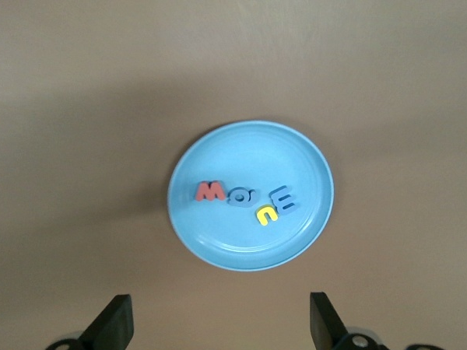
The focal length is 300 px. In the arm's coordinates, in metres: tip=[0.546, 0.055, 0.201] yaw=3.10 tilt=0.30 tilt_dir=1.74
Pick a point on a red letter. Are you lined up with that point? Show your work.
Red letter: pixel (212, 190)
Going straight down, the gripper lands at: (218, 168)
Offset right in the image ≈ -0.010 m
Offset up in the image ≈ -0.024 m
Image right, in the arm's axes = (cos(yaw), sin(yaw)) = (cos(3.10), sin(3.10)) = (-0.999, 0.042)
Image up, in the arm's axes = (-sin(yaw), cos(yaw)) = (-0.042, -0.999)
Move = offset right × image right + offset up × image up = -0.010 × (-0.999, 0.042) + (-0.024) × (-0.042, -0.999) = (0.011, 0.024) m
New position = tip + move = (0.546, 0.055) + (0.011, 0.024) = (0.557, 0.079) m
Distance to move = √(0.011² + 0.024²) = 0.026 m
Lined up (within 0.02 m)? 0.026 ≥ 0.02, so no
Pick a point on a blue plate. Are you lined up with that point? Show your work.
Blue plate: pixel (257, 159)
Going straight down, the gripper lands at: (218, 168)
Offset right in the image ≈ 0.045 m
Offset up in the image ≈ 0.010 m
Image right, in the arm's axes = (cos(yaw), sin(yaw)) = (cos(3.10), sin(3.10)) = (-0.999, 0.042)
Image up, in the arm's axes = (-sin(yaw), cos(yaw)) = (-0.042, -0.999)
Move = offset right × image right + offset up × image up = 0.045 × (-0.999, 0.042) + 0.010 × (-0.042, -0.999) = (-0.045, -0.008) m
New position = tip + move = (0.546, 0.055) + (-0.045, -0.008) = (0.501, 0.047) m
Distance to move = √((-0.045)² + (-0.008)²) = 0.046 m
Lined up (within 0.02 m)? 0.046 ≥ 0.02, so no
